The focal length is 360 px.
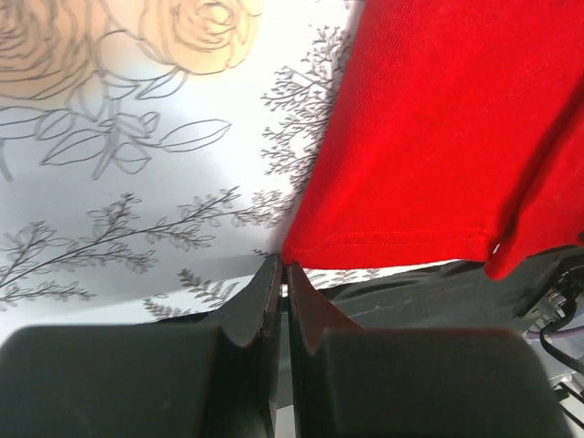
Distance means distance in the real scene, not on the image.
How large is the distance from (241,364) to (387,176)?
0.103 meters

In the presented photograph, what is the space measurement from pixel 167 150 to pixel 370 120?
6.1 cm

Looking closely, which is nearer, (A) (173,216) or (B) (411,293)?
(A) (173,216)

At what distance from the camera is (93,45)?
0.079m

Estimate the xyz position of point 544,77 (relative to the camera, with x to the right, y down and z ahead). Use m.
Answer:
(0.092, -0.052, 0.126)

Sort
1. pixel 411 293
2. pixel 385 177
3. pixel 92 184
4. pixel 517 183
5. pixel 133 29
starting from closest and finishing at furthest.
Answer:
1. pixel 133 29
2. pixel 92 184
3. pixel 385 177
4. pixel 517 183
5. pixel 411 293

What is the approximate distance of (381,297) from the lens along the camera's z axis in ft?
0.690

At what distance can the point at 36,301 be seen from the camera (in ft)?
0.398

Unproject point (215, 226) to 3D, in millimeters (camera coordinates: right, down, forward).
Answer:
(-24, 2, 127)

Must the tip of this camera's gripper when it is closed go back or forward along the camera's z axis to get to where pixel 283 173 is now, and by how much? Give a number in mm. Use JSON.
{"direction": "back", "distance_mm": 28}

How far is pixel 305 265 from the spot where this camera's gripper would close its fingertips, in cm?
1.0

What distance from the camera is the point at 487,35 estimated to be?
4.18 inches

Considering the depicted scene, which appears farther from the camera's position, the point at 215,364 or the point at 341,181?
the point at 341,181

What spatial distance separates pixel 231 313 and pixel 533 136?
0.465 ft

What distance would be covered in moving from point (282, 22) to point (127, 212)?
7.1cm

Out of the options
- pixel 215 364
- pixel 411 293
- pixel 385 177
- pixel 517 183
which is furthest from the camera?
pixel 411 293

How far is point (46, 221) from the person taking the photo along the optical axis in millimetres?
103

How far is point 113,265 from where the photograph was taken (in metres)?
0.123

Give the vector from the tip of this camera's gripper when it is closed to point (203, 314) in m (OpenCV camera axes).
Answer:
(-0.035, 0.023, 0.008)

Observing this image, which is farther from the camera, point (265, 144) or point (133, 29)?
point (265, 144)

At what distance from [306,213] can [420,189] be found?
4.9cm

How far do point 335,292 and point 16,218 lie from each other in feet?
0.465

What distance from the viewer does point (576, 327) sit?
1.279 feet

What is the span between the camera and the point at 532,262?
0.828 feet

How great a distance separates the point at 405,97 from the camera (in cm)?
10.9

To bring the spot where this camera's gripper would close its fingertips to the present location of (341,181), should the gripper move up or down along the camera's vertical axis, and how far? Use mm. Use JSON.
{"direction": "up", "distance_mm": 32}

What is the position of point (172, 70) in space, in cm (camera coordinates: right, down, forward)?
(-2.8, -3.8, 8.8)
